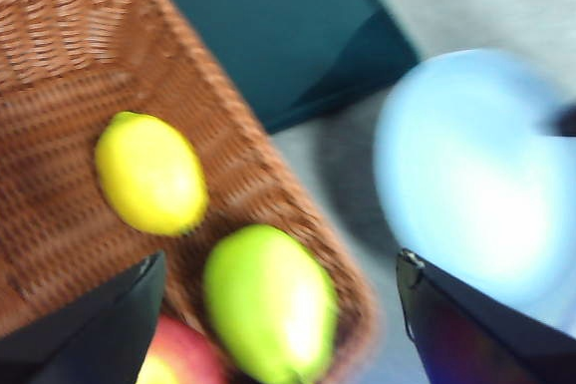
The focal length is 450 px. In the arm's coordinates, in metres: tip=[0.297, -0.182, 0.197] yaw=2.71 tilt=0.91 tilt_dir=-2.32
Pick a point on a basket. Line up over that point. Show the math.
Basket: at (46, 44)
Where the gripper would land: (199, 329)
Error right in the image ≈ -0.108 m
Error up in the image ≈ 0.178 m
Image right, in the arm's axes = (cos(yaw), sin(yaw)) = (cos(2.71), sin(2.71)) = (-0.908, 0.418)
Image up, in the arm's axes = (-sin(yaw), cos(yaw)) = (-0.418, -0.908)
Move = error right × image right + error up × image up = -0.108 × (-0.908, 0.418) + 0.178 × (-0.418, -0.908) = (0.024, -0.207) m
Target = tip + move = (0.297, -0.182) + (0.024, -0.207) = (0.321, -0.389) m
Distance to move = √(0.024² + (-0.207)²) = 0.208 m
Lined up to begin with (within 0.02 m)? 0.208 ≥ 0.02, so no
